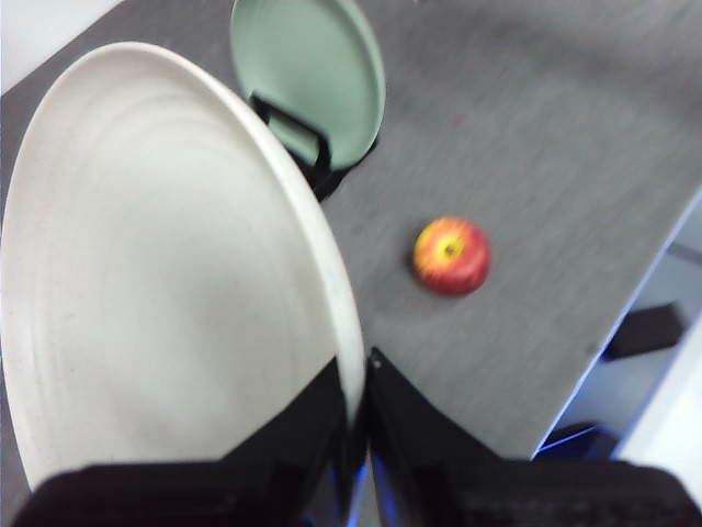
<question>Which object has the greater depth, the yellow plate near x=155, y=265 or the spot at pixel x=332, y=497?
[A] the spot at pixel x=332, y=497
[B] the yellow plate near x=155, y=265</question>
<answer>[B]</answer>
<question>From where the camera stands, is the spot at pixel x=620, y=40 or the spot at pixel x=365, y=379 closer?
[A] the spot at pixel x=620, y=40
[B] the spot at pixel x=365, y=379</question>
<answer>[B]</answer>
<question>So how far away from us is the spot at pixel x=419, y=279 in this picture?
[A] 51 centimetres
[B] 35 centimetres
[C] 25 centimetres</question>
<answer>[A]</answer>
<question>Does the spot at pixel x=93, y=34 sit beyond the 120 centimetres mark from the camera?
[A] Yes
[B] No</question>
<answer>[B]</answer>
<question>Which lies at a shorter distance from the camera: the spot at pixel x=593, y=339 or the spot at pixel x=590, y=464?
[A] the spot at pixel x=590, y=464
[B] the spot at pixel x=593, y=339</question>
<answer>[A]</answer>
